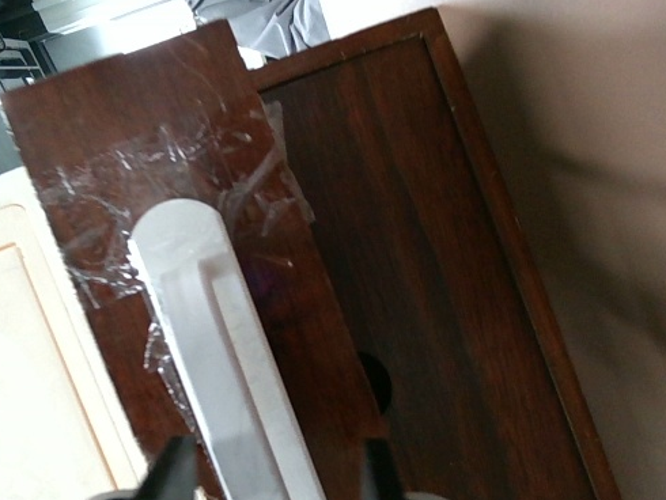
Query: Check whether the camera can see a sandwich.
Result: No.
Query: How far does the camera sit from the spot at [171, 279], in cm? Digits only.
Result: 15.8
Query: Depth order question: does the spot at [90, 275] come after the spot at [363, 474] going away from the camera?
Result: Yes.
